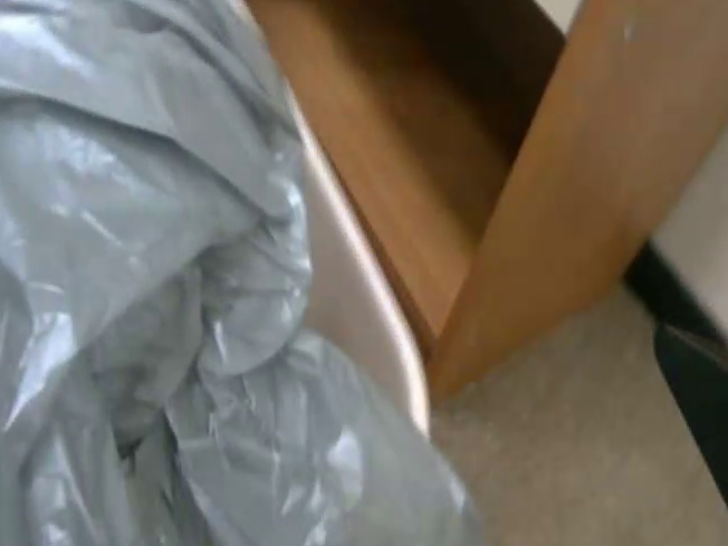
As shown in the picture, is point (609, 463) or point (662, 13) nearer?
point (662, 13)

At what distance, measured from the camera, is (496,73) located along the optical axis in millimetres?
680

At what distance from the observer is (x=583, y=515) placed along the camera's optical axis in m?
0.488

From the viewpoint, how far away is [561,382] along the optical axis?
0.559 m

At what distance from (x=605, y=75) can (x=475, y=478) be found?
0.930 ft

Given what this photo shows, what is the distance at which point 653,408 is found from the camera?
0.570 meters

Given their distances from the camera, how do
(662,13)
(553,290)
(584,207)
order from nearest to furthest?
(662,13), (584,207), (553,290)

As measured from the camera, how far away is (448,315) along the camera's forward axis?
1.519 feet

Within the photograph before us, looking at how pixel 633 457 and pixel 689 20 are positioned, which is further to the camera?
pixel 633 457

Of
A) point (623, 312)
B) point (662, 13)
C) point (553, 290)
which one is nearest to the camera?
point (662, 13)

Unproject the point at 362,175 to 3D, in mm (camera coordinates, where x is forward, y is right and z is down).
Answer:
(528, -1, -69)

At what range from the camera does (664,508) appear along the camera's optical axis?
1.678 ft

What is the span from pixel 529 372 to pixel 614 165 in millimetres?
203

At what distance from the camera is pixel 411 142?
0.570 meters

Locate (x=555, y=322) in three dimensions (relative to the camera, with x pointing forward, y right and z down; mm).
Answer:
(582, 210, 40)

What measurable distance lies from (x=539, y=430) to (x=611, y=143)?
0.233 metres

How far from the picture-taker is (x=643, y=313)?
63.8 cm

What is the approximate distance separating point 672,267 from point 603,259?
0.122m

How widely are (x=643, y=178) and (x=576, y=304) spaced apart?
150 mm

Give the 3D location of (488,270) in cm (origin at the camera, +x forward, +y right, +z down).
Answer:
(39.0, 9.0, -0.1)

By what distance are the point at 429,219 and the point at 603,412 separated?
0.242 m

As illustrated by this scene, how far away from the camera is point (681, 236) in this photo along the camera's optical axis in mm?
593

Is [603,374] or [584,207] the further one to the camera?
[603,374]
